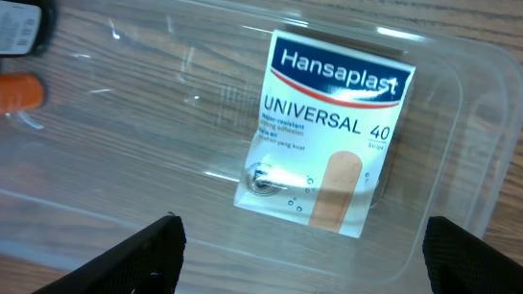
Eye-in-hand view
Q: the container at pixel [126, 154] or the orange tube closer to fingers
(A) the container
(B) the orange tube
A: (A) the container
